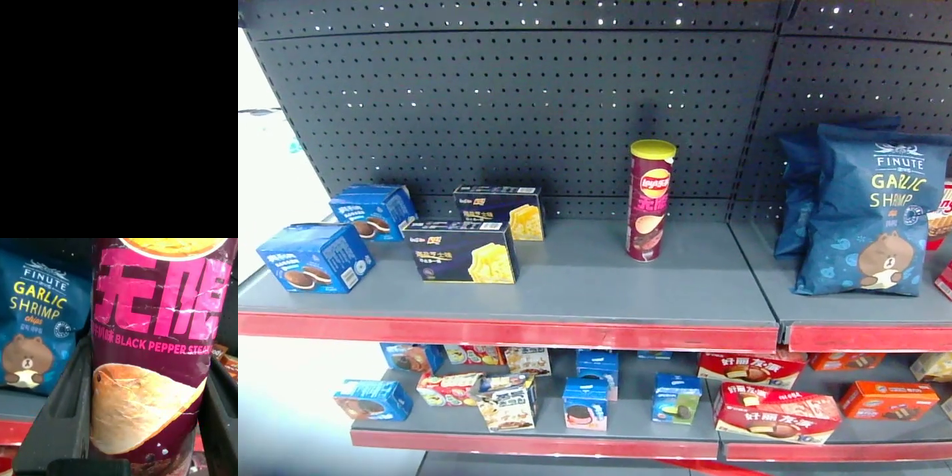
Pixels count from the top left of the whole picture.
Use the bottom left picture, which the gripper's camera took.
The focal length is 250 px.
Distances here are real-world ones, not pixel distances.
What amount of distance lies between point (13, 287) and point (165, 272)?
1.139 feet

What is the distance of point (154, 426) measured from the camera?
0.09m

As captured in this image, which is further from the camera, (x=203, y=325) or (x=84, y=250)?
(x=84, y=250)

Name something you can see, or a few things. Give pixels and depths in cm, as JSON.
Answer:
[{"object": "held can", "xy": [159, 299], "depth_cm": 7.7}, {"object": "blue bag", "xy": [24, 322], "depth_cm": 37.9}]

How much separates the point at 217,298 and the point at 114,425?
0.194ft

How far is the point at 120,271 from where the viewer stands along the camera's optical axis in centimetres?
7.8

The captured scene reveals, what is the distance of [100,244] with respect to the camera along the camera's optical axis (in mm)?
82

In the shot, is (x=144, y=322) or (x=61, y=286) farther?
(x=61, y=286)

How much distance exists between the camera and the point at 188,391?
0.294 feet

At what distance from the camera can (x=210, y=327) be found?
0.09m

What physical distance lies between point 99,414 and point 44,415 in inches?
0.89

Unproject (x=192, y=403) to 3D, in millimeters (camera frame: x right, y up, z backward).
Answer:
(28, -18, -93)

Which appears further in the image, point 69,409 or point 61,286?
point 61,286

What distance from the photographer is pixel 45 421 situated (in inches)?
3.16

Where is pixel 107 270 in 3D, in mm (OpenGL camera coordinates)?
(-4, 29, -81)

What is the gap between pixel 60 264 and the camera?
1.365 feet

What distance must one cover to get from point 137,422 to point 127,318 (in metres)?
0.04

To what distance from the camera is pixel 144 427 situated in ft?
0.30
